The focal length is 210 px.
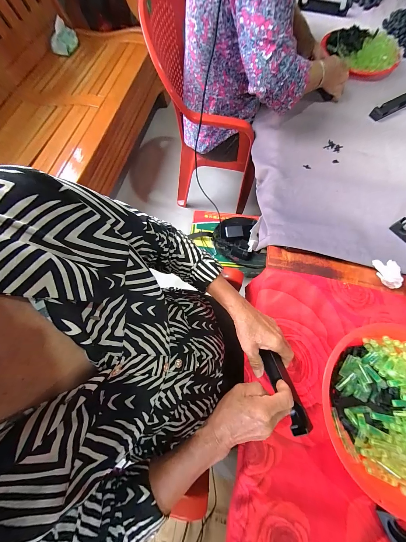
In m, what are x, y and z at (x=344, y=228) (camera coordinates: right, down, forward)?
(0.330, -0.099, 0.484)

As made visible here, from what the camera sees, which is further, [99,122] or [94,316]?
[99,122]

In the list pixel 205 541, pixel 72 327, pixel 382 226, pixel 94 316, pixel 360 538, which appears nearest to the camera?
pixel 72 327

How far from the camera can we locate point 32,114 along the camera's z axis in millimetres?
1013

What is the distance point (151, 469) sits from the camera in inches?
11.38

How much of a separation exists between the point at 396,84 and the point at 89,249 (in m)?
1.060

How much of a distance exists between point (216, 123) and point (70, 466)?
0.824 m

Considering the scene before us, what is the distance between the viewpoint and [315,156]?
57.4 centimetres

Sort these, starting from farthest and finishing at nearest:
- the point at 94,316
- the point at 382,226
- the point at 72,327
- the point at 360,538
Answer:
the point at 382,226
the point at 360,538
the point at 94,316
the point at 72,327

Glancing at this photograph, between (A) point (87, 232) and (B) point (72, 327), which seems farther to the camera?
(A) point (87, 232)

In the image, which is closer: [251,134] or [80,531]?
[80,531]

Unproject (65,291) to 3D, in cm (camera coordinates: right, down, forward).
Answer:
(-11.8, 1.7, 17.8)

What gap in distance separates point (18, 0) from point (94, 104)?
64.8cm

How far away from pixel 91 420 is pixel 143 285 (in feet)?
0.496

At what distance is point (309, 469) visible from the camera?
1.137ft

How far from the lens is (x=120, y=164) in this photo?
129.9 cm

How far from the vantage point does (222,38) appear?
0.513 meters

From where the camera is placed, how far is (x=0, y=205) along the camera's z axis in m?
0.172

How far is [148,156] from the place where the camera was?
138.7 cm

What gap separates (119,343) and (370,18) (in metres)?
1.585

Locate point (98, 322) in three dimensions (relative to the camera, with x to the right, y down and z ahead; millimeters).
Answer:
(-107, 52, 212)

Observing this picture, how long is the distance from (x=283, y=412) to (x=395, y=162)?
718mm

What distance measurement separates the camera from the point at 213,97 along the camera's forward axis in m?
0.637
